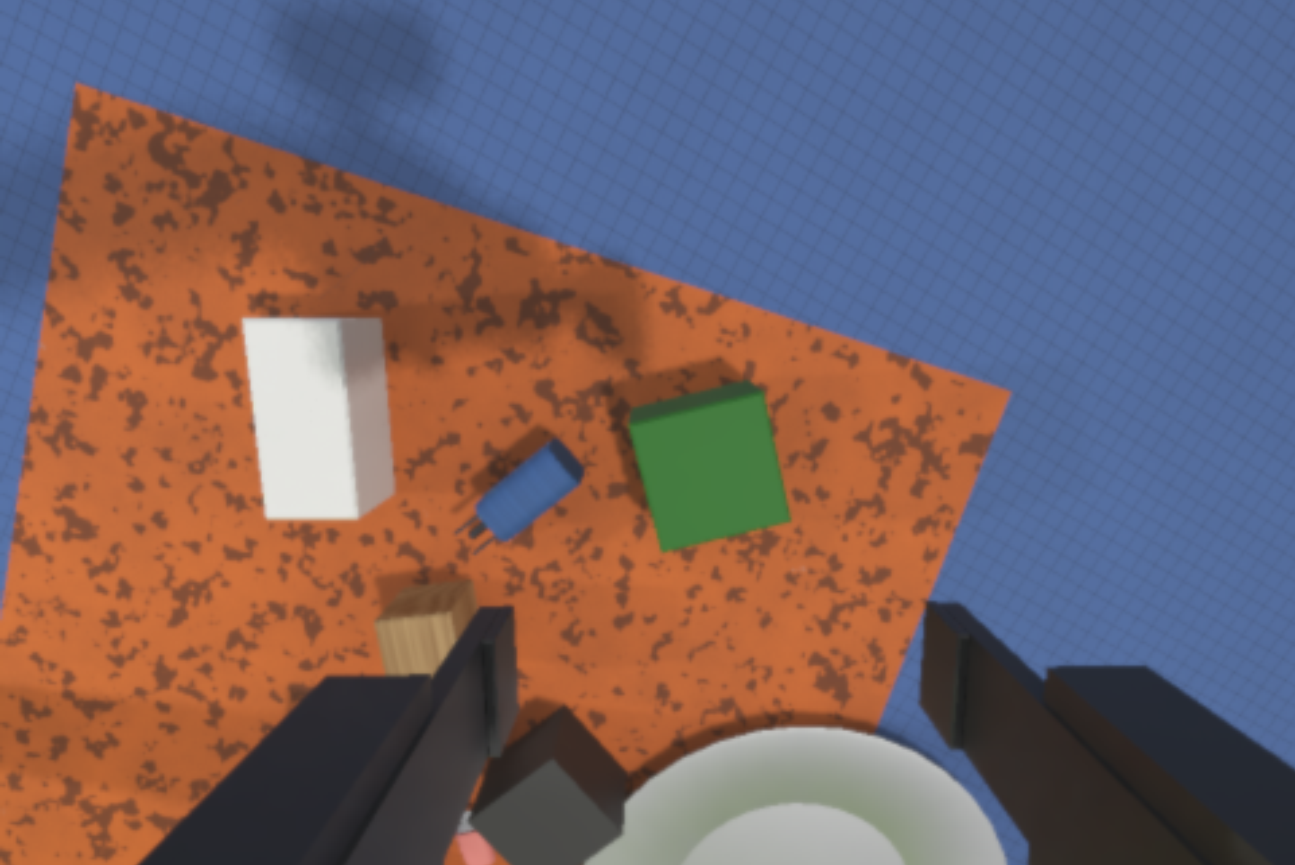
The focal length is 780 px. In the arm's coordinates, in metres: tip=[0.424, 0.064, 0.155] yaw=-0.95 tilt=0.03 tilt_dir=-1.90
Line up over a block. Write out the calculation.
Block: pixel (709, 464)
Going straight down, the gripper lands at: (683, 469)
Error right in the picture ≈ 0.011 m
Error up in the picture ≈ 0.002 m
Picture right, in the arm's axes = (cos(yaw), sin(yaw)) = (cos(-0.95), sin(-0.95)) = (0.582, -0.813)
Picture up, in the arm's axes = (-sin(yaw), cos(yaw)) = (0.813, 0.582)
Move = error right * picture right + error up * picture up = 0.011 * (0.582, -0.813) + 0.002 * (0.813, 0.582) = (0.008, -0.008) m
Goal = tip + move = (0.424, 0.064) + (0.008, -0.008) = (0.432, 0.056) m
Length of the move = sqrt(0.008^2 + (-0.008)^2) = 0.011 m
Lined up before moving (within 0.02 m)? 0.011 < 0.02, so yes
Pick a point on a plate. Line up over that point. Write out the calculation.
Plate: pixel (798, 831)
Going straight down, the gripper lands at: (683, 469)
Error right in the picture ≈ 0.064 m
Error up in the picture ≈ -0.218 m
Picture right, in the arm's axes = (cos(yaw), sin(yaw)) = (cos(-0.95), sin(-0.95)) = (0.582, -0.813)
Picture up, in the arm's axes = (-sin(yaw), cos(yaw)) = (0.813, 0.582)
Move = error right * picture right + error up * picture up = 0.064 * (0.582, -0.813) + (-0.218) * (0.813, 0.582) = (-0.140, -0.179) m
Goal = tip + move = (0.424, 0.064) + (-0.140, -0.179) = (0.284, -0.115) m
Length of the move = sqrt((-0.140)^2 + (-0.179)^2) = 0.227 m
Lined up before moving (within 0.02 m)? 0.227 >= 0.02, so no
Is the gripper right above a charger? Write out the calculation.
Charger: pixel (526, 494)
Going straight down, the gripper lands at: (683, 469)
Error right in the picture ≈ -0.070 m
Error up in the picture ≈ -0.015 m
Picture right, in the arm's axes = (cos(yaw), sin(yaw)) = (cos(-0.95), sin(-0.95)) = (0.582, -0.813)
Picture up, in the arm's axes = (-sin(yaw), cos(yaw)) = (0.813, 0.582)
Move = error right * picture right + error up * picture up = -0.070 * (0.582, -0.813) + (-0.015) * (0.813, 0.582) = (-0.053, 0.048) m
Goal = tip + move = (0.424, 0.064) + (-0.053, 0.048) = (0.371, 0.112) m
Length of the move = sqrt((-0.053)^2 + 0.048^2) = 0.072 m
Lined up (within 0.02 m)? 0.072 >= 0.02, so no
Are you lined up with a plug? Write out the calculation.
Plug: pixel (472, 844)
Going straight down, the gripper lands at: (683, 469)
Error right in the picture ≈ -0.114 m
Error up in the picture ≈ -0.216 m
Picture right, in the arm's axes = (cos(yaw), sin(yaw)) = (cos(-0.95), sin(-0.95)) = (0.582, -0.813)
Picture up, in the arm's axes = (-sin(yaw), cos(yaw)) = (0.813, 0.582)
Move = error right * picture right + error up * picture up = -0.114 * (0.582, -0.813) + (-0.216) * (0.813, 0.582) = (-0.242, -0.033) m
Goal = tip + move = (0.424, 0.064) + (-0.242, -0.033) = (0.182, 0.031) m
Length of the move = sqrt((-0.242)^2 + (-0.033)^2) = 0.244 m
Lined up (within 0.02 m)? 0.244 >= 0.02, so no
